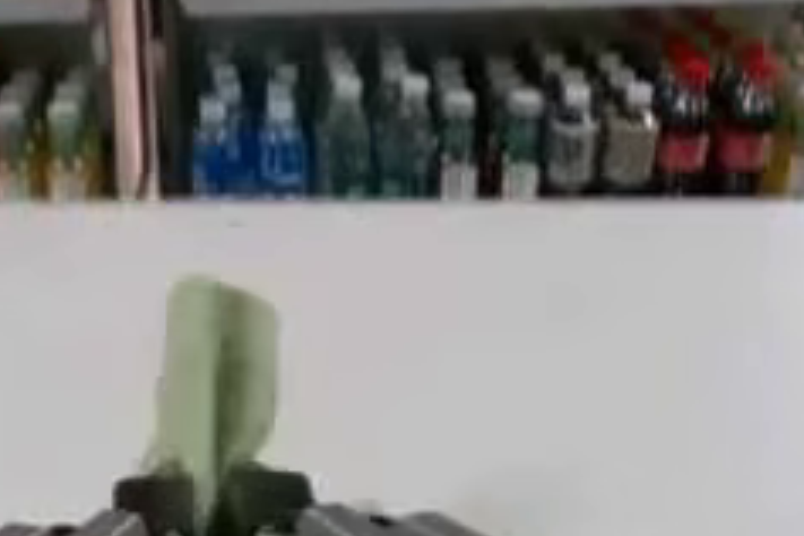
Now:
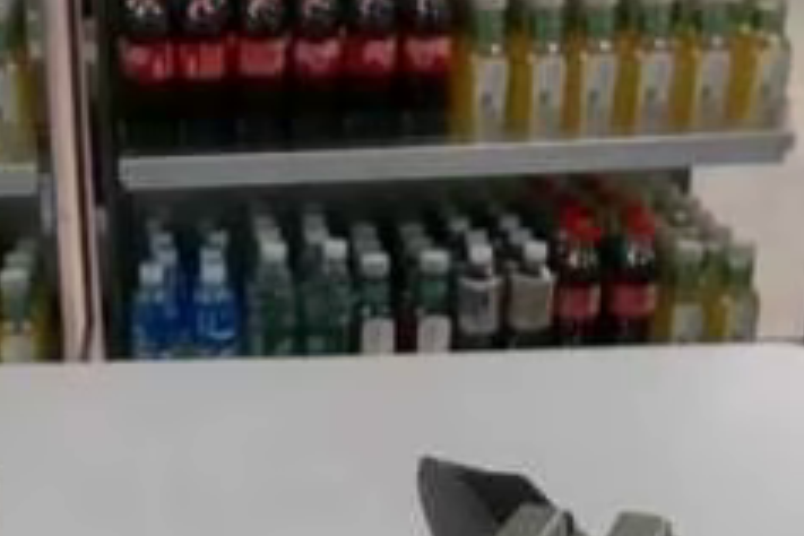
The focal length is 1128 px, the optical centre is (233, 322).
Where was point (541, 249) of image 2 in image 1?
[645, 91]
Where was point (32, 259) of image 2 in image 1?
[83, 92]
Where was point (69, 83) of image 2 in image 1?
out of view
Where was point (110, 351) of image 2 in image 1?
[167, 190]
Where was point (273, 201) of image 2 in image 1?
[347, 33]
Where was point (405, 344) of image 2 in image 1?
[489, 191]
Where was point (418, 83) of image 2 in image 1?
out of view
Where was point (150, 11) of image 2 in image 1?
out of view
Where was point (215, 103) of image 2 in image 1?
out of view
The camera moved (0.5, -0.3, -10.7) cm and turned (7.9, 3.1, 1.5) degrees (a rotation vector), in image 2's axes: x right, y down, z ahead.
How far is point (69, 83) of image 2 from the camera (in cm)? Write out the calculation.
Match in image 1: out of view, so can't triangulate
Estimated depth ≈ 126.8 cm
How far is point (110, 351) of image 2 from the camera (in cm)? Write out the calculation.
Match in image 1: (167, 190)
Lens distortion: small
With the camera's turn undone = (167, 190) rotated by (-7.9, -3.1, -1.5) degrees = (105, 348)
Disparity in x = 105 − 110 = -5 px, too small to triangulate
Estimated depth ≈ 147.4 cm
